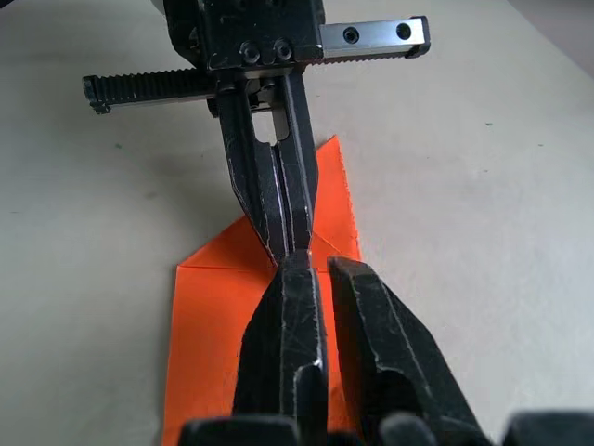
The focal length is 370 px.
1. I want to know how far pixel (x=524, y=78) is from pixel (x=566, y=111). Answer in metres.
0.035 metres
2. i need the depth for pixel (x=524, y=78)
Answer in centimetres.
23.5 centimetres
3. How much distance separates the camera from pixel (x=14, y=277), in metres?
0.132 metres
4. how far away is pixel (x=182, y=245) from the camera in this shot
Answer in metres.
0.148 metres
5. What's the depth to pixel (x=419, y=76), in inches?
9.0 inches
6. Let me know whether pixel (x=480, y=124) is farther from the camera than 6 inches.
yes
